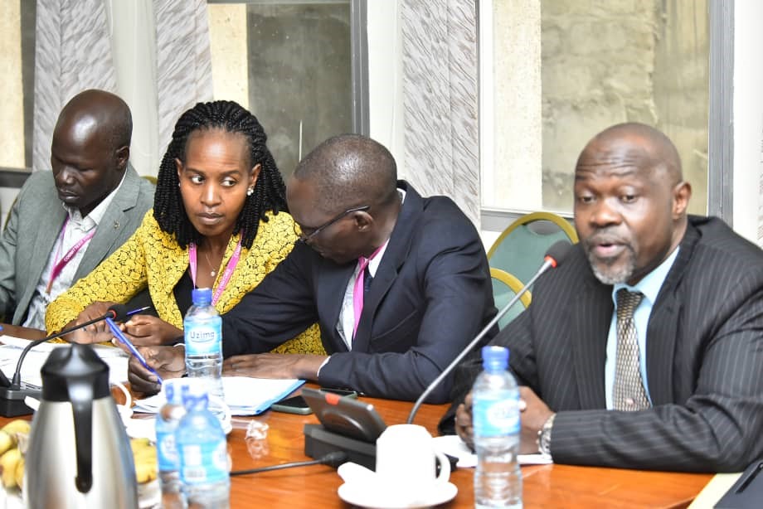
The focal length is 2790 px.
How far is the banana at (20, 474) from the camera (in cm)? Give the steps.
Edge pixels: (22, 454), (17, 488)
Real span parallel to the image plane ≈ 4.5 cm
Span in the image = √((22 - 17)² + (488 - 454)²) = 34 px
Distance = focal length · real span / span in the image = 2790 · 4.5 / 34 = 369.3 cm
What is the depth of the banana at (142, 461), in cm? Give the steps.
Edge pixels: (140, 438), (147, 482)
Real span parallel to the image plane ≈ 5.9 cm
Span in the image = √((147 - 140)² + (482 - 438)²) = 45 px
Distance = focal length · real span / span in the image = 2790 · 5.9 / 45 = 365.8 cm
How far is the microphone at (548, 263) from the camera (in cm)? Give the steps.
Edge pixels: (567, 241), (408, 414)
Real span parallel to the image plane ≈ 31.5 cm
Span in the image = √((567 - 408)² + (414 - 241)²) = 235 px
Distance = focal length · real span / span in the image = 2790 · 31.5 / 235 = 374.0 cm
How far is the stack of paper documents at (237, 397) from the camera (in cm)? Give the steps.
Edge pixels: (134, 409), (303, 382)
Real span parallel to the image plane ≈ 25.1 cm
Span in the image = √((303 - 134)² + (409 - 382)²) = 171 px
Distance = focal length · real span / span in the image = 2790 · 25.1 / 171 = 409.5 cm
